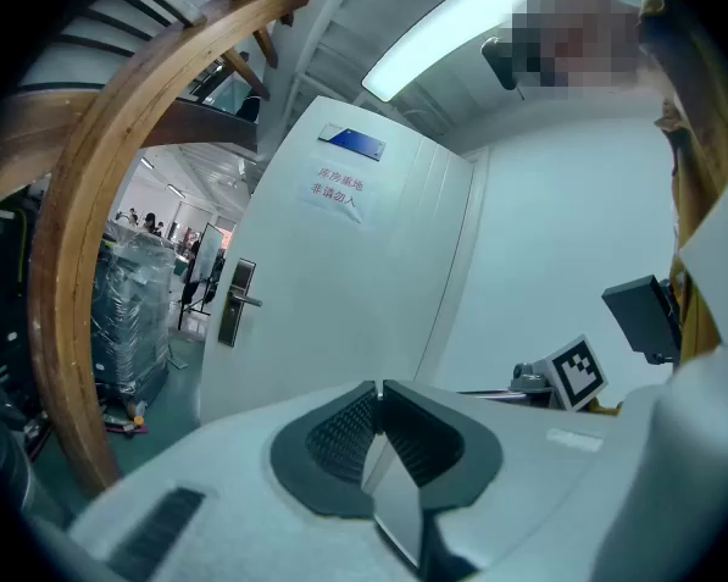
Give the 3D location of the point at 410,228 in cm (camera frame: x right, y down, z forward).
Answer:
(19.8, -26.9, 75.7)

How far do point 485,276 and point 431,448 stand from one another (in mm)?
749

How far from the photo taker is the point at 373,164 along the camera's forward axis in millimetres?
721

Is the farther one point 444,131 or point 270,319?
point 444,131

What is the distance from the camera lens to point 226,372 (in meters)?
0.63

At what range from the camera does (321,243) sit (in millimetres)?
696

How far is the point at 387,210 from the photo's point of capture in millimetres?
738

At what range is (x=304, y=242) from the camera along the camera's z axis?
2.248ft

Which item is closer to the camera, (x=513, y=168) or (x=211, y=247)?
(x=513, y=168)

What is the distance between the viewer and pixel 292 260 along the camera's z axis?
680 millimetres

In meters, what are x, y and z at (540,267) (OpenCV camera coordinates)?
(0.583, -0.079, 0.462)

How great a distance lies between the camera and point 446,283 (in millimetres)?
793

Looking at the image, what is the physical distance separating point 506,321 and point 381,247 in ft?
1.80

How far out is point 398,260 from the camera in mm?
751

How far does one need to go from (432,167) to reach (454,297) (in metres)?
0.63

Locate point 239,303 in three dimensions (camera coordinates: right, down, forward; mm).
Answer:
(-478, 46, 636)

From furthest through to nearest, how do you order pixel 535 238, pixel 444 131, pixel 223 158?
1. pixel 223 158
2. pixel 444 131
3. pixel 535 238

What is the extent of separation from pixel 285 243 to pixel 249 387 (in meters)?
0.61

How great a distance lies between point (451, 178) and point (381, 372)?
38.98 inches

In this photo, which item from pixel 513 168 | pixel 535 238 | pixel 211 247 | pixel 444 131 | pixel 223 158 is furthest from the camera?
pixel 211 247

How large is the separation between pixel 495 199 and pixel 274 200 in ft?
3.09

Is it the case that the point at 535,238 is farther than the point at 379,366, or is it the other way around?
the point at 379,366

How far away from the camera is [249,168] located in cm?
229.2
